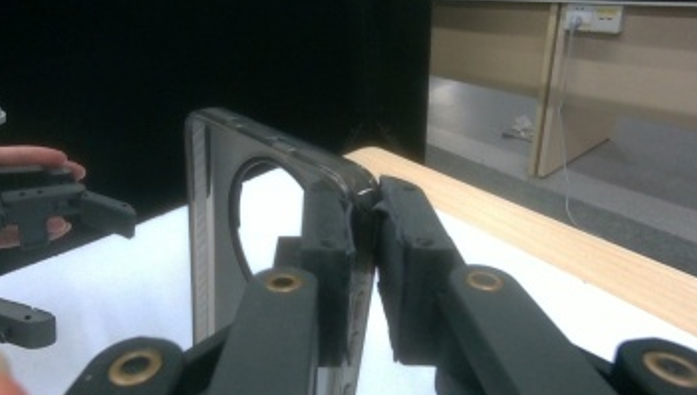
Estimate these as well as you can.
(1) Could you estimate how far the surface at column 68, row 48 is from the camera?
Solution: ~97.8 cm
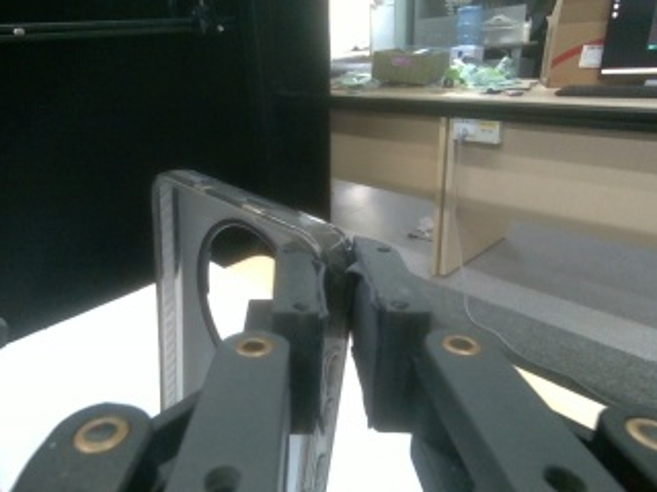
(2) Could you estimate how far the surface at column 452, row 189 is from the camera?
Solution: ~177.4 cm
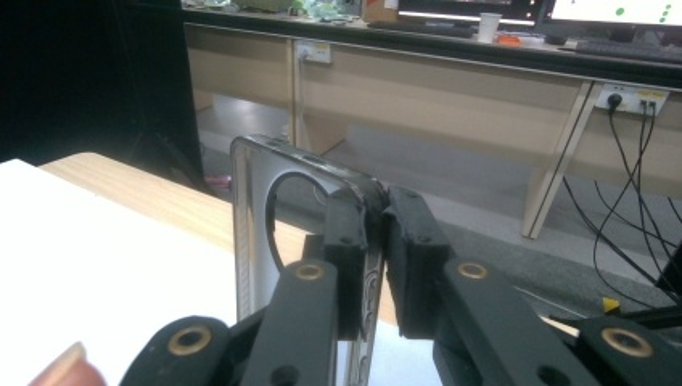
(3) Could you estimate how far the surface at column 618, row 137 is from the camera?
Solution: ~119.4 cm
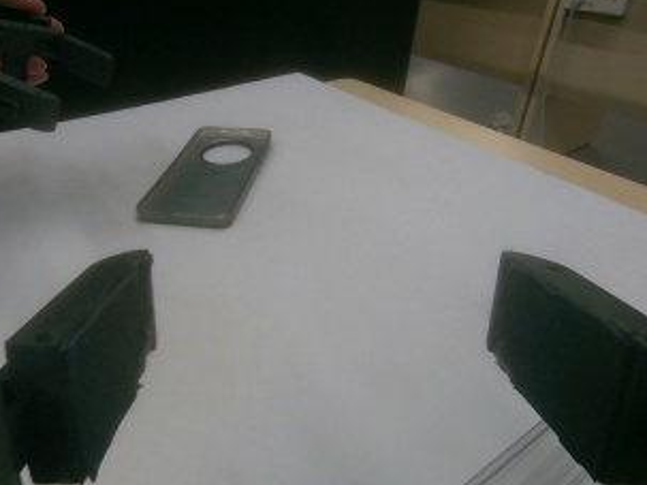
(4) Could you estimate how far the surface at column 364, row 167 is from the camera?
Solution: ~43.9 cm
